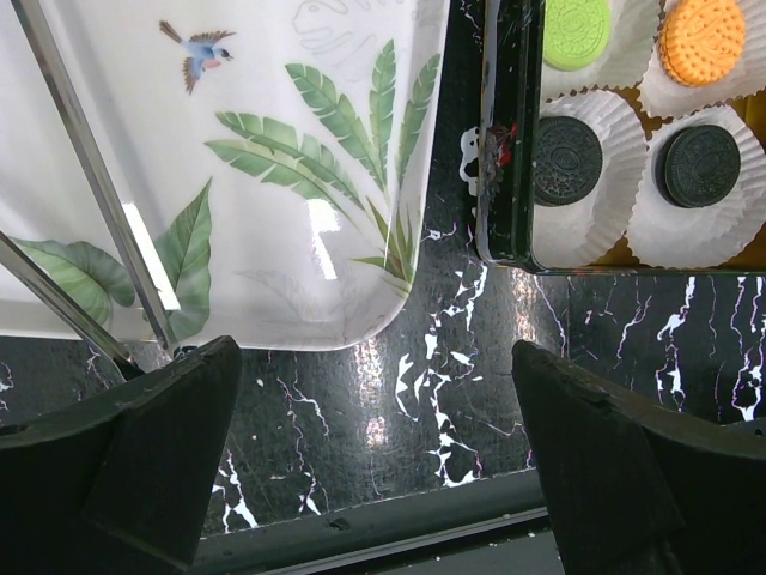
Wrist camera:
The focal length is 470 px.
Question: If someone accidentally deleted half the image and the part of the leaf-print tray seen at x=261, y=128 survived, which half went, left or right?
Answer: right

Question: If this image were shown on a transparent display and viewed from its front, is the orange cookie seen at x=703, y=32 to the right or left of the green cookie seen at x=578, y=24?
Answer: right

Question: If the arm swaps the places of the green cookie seen at x=578, y=24 and the orange cookie seen at x=703, y=32, which way does the orange cookie seen at x=703, y=32 travel in the image, right or left?
Answer: left

